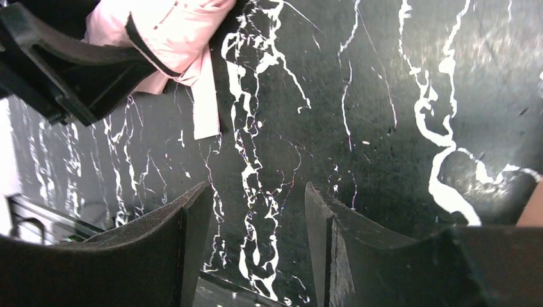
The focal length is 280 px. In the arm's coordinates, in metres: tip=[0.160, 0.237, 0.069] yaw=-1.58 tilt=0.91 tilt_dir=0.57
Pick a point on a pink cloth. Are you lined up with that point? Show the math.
Pink cloth: at (176, 23)
Going straight down, the gripper lands at: (306, 171)
Gap right in the picture ≈ -0.077 m
Gap up in the picture ≈ 0.100 m
Picture right, in the arm's axes = (cos(yaw), sin(yaw)) = (cos(-1.58), sin(-1.58)) = (-0.009, -1.000)
Picture up, in the arm's axes = (-sin(yaw), cos(yaw)) = (1.000, -0.009)
Move = gap right × picture right + gap up × picture up = -0.077 × (-0.009, -1.000) + 0.100 × (1.000, -0.009) = (0.101, 0.076) m
Target = tip + move = (0.160, 0.237) + (0.101, 0.076) = (0.261, 0.313) m
Distance to move = √(0.101² + 0.076²) = 0.126 m
Lined up (within 0.02 m)? 0.126 ≥ 0.02, so no
